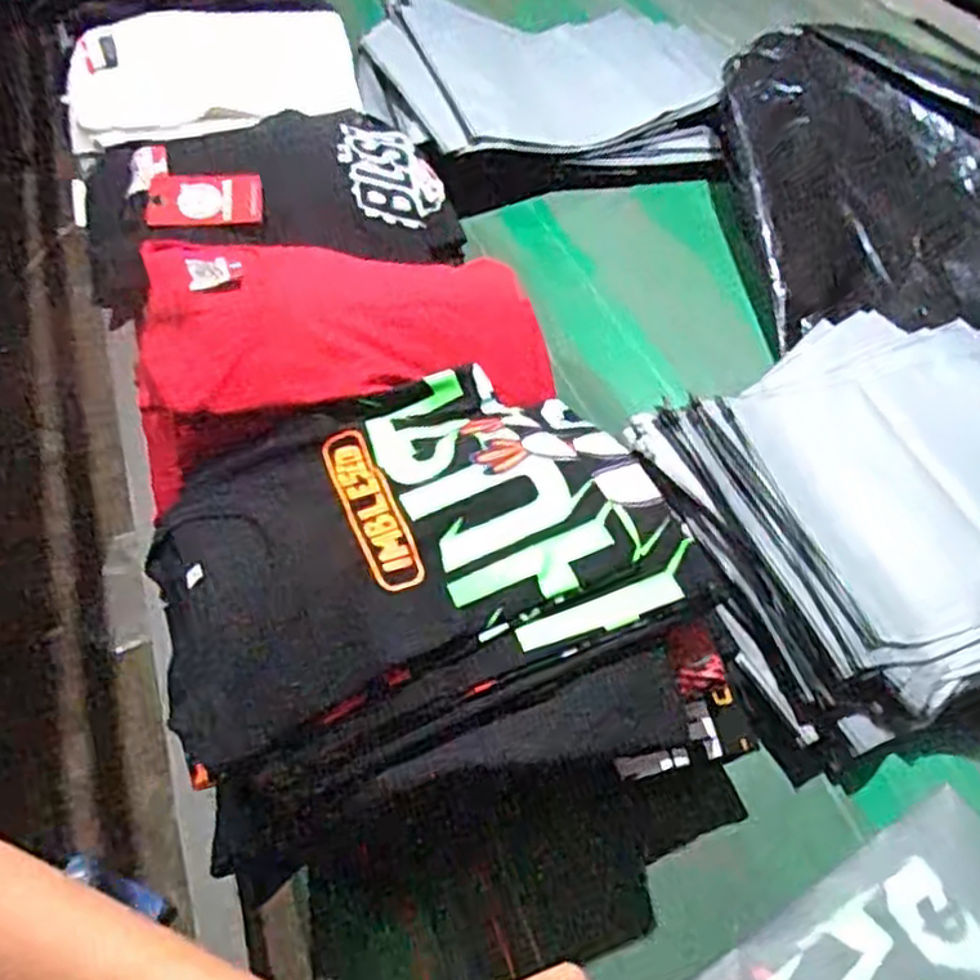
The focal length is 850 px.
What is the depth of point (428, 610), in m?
0.507
